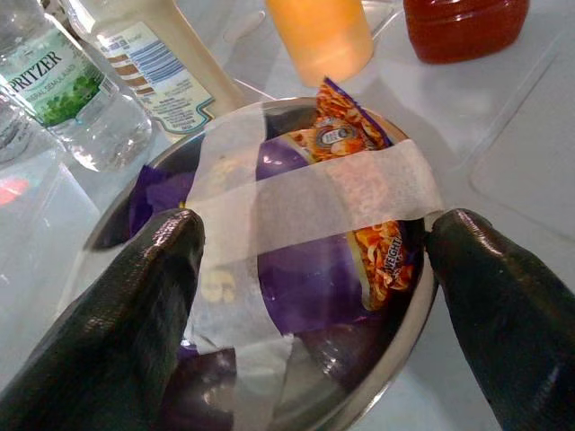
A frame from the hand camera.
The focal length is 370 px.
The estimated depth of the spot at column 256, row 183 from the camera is 5.4 inches.
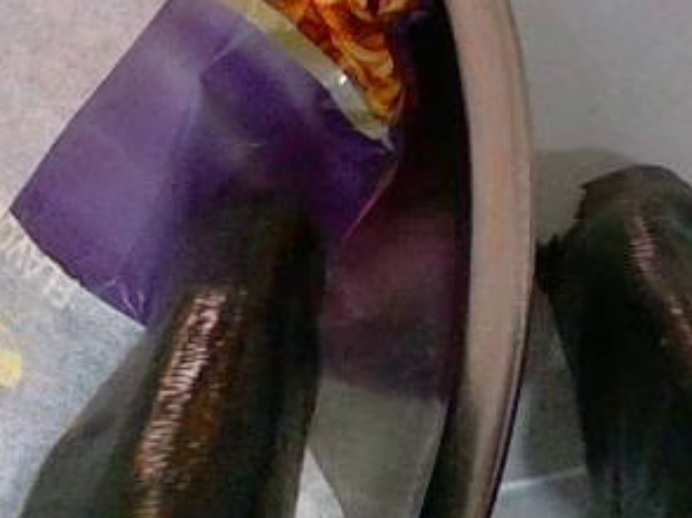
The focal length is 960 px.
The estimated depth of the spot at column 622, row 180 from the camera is 3.8 inches.
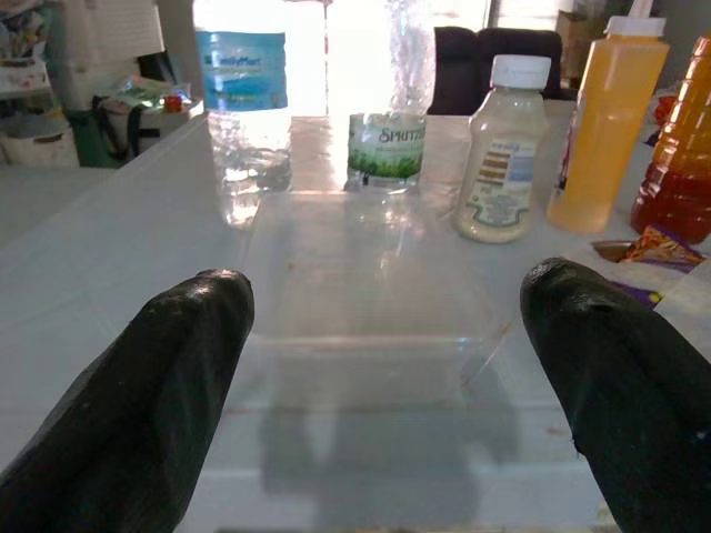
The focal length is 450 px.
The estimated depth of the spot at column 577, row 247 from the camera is 14.7 inches.
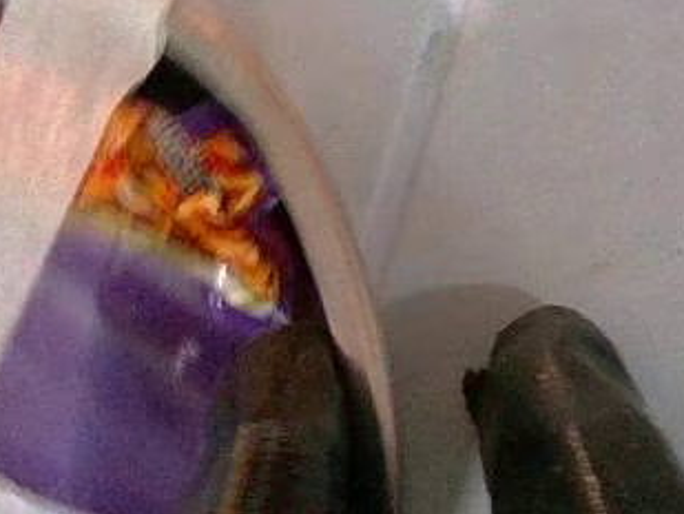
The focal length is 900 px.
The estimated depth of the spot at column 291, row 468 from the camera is 2.7 inches.
